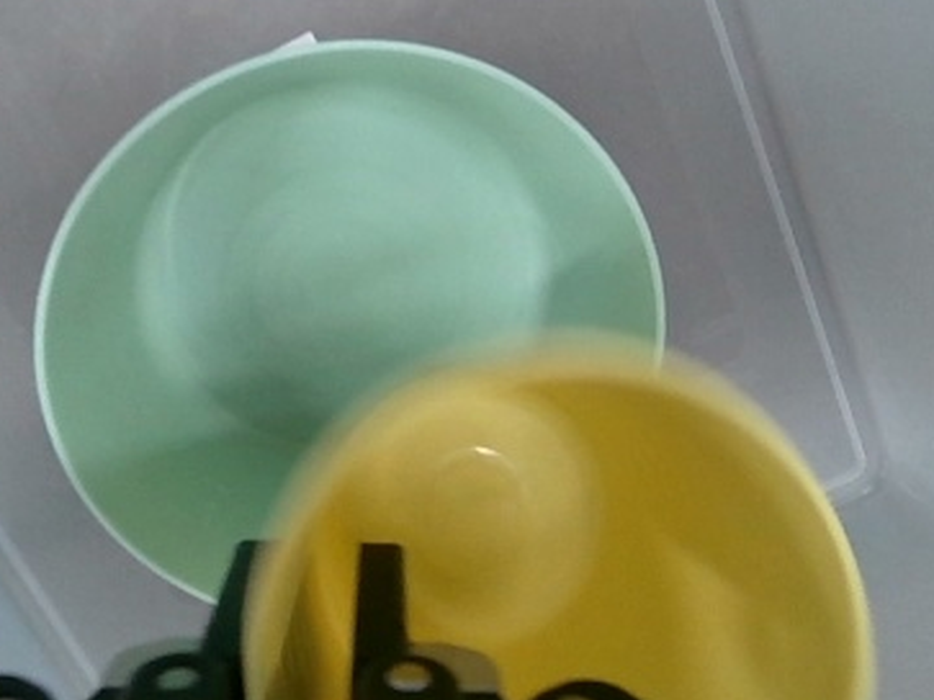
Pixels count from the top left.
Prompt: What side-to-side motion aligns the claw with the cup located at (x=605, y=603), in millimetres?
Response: right 53

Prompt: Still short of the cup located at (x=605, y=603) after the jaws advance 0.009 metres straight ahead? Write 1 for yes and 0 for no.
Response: 1

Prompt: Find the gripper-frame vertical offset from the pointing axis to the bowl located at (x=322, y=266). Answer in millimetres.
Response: up 46

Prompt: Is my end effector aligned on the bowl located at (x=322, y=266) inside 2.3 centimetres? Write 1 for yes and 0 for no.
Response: 0

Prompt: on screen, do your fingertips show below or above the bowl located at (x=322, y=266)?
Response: below

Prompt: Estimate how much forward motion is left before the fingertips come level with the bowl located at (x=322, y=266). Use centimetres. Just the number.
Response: 7.3

